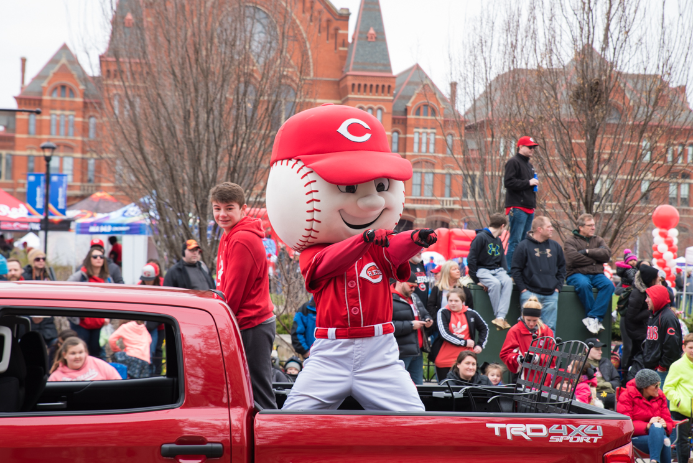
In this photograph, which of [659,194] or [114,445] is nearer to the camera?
[114,445]

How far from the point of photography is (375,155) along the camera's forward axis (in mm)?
3521

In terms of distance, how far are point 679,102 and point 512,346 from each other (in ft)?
27.8

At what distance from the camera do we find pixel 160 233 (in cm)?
1239

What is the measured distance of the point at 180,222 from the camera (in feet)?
37.2

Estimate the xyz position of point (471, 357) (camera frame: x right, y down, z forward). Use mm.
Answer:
(1206, 1212, 6024)

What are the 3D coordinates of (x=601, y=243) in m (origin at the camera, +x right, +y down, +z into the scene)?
(3.47, 0.17, 8.52)

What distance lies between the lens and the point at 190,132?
10.8 metres

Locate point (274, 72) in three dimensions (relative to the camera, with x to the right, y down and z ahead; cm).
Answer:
(-129, -283, 1123)

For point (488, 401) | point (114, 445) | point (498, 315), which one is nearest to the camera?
point (114, 445)

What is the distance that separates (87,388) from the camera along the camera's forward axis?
130 inches

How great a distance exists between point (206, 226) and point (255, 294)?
772 centimetres

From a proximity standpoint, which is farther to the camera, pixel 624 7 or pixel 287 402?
pixel 624 7

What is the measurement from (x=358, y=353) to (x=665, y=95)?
1137 cm

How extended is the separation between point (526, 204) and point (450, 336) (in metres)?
2.89

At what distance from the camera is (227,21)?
35.0ft

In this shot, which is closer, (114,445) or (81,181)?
(114,445)

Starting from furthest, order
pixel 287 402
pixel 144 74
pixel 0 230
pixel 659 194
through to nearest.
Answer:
pixel 0 230 → pixel 659 194 → pixel 144 74 → pixel 287 402

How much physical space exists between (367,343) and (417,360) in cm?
354

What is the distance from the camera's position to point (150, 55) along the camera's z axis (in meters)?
11.2

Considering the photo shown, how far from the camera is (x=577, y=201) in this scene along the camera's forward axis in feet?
41.6

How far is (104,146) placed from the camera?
1984 cm

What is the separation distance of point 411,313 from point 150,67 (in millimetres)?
7351
